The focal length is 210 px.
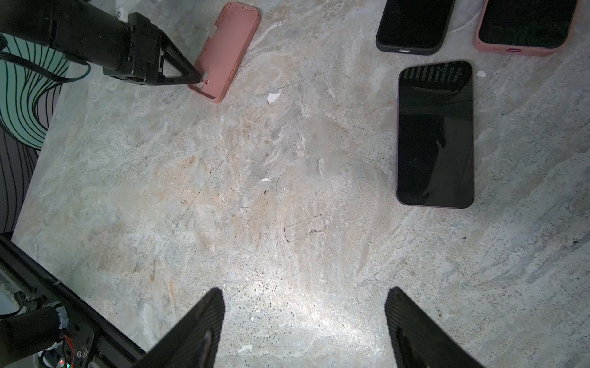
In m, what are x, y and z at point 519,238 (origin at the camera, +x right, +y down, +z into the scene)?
(0.204, 0.051, 0.195)

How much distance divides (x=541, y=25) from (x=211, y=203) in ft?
1.388

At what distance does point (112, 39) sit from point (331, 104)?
10.27 inches

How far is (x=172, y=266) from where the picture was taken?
12.48 inches

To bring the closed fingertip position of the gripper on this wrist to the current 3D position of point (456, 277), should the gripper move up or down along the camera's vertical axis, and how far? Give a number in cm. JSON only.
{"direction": "down", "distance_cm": 4.0}

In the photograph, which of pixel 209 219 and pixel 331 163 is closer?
pixel 331 163

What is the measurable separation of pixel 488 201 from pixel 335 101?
0.194m

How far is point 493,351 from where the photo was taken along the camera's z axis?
0.191 metres

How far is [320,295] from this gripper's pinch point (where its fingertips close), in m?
0.169

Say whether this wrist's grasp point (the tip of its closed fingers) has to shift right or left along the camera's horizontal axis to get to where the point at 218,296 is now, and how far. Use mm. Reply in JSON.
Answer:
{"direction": "left", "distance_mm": 35}

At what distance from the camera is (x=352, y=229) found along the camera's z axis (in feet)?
0.795

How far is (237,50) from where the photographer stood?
32.9 cm

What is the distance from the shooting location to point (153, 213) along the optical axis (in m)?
0.343

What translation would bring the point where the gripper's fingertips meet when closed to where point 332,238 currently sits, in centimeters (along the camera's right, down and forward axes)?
(3.6, 1.3, 15.4)

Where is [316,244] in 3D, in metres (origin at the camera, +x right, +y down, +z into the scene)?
(0.017, 0.072, 0.253)

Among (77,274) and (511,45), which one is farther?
(77,274)

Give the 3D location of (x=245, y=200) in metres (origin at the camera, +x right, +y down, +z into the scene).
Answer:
(-0.082, 0.026, 0.292)

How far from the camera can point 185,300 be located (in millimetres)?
302

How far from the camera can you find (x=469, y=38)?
0.755ft

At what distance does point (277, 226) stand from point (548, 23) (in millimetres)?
345

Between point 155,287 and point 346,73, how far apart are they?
40.8 cm

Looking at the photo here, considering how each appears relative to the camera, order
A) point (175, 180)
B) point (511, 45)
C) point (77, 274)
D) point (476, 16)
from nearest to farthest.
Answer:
point (511, 45), point (476, 16), point (175, 180), point (77, 274)

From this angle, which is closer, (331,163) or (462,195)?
(462,195)

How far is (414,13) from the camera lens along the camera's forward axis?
0.802ft

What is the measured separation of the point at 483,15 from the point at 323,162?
0.223 meters

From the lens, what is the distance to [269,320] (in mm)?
259

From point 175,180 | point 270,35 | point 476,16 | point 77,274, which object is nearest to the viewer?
point 476,16
